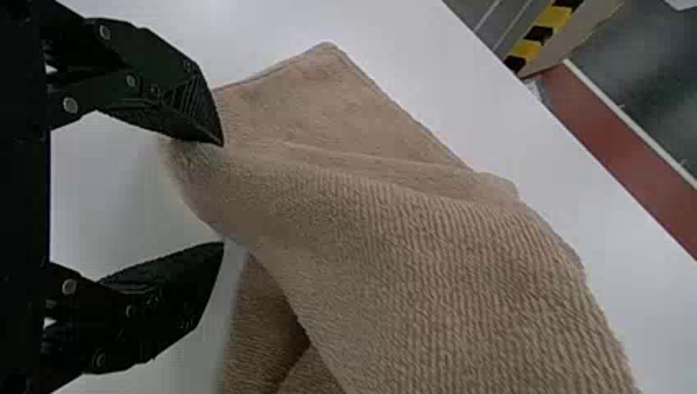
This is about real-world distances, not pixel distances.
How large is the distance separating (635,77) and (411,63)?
3.506 metres

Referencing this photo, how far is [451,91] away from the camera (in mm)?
358

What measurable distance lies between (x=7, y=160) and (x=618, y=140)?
2.795m

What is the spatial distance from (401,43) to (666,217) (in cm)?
232.2

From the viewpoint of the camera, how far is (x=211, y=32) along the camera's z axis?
28.6 cm

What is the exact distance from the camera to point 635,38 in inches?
134.62

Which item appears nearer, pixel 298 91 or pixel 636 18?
pixel 298 91

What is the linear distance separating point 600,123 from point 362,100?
2.550 m

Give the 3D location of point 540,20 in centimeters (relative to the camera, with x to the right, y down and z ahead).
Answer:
(97.1, -89.0, 178.9)

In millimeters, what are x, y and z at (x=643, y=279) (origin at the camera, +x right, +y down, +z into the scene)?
(257, 74, 307)

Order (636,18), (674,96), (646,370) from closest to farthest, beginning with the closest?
(646,370)
(674,96)
(636,18)

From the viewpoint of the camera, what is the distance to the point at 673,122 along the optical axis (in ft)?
8.754

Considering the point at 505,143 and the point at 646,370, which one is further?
the point at 505,143

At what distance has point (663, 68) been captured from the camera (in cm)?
323.9

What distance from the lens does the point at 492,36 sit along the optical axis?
1998 mm

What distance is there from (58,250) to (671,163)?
10.174ft

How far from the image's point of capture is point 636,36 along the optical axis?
136.75 inches

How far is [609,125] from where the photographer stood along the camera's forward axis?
89.55 inches

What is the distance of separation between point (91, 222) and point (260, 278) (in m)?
0.092

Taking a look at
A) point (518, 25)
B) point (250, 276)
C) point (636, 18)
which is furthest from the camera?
point (636, 18)

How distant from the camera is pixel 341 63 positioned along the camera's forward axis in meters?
0.313

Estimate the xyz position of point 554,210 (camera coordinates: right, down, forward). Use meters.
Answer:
(0.184, 0.014, 0.315)

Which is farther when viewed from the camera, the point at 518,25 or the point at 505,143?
the point at 518,25
